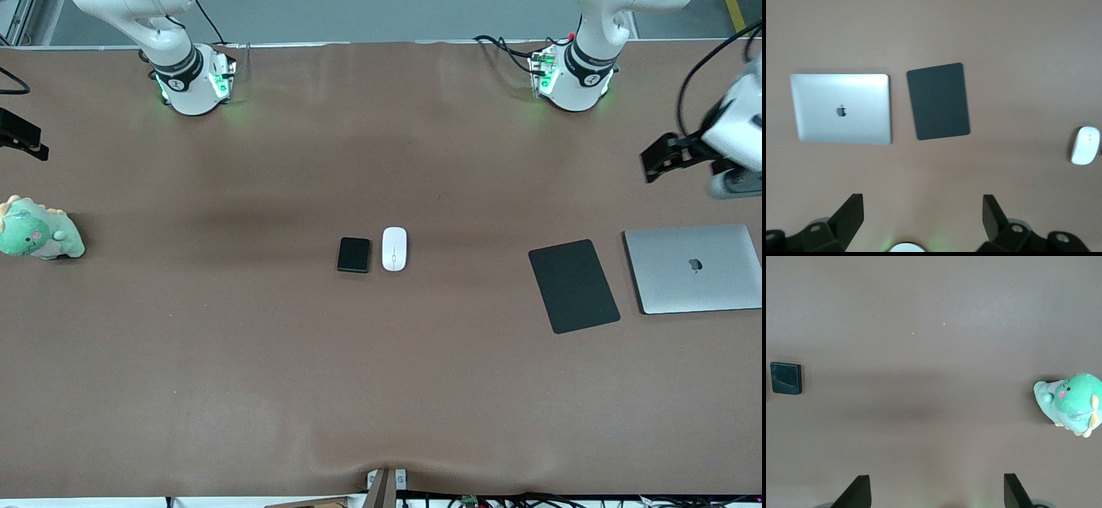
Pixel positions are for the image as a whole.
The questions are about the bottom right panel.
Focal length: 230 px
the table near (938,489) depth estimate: 699mm
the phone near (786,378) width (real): 78mm
